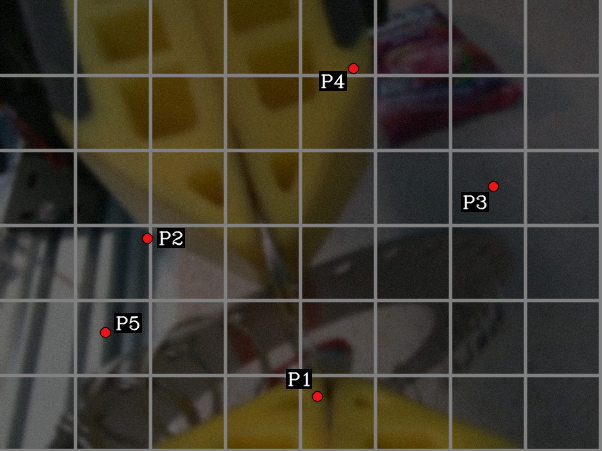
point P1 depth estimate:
82 mm
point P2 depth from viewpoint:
380 mm
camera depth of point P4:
81 mm
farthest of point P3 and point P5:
point P3
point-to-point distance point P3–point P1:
343 mm
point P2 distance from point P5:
77 mm
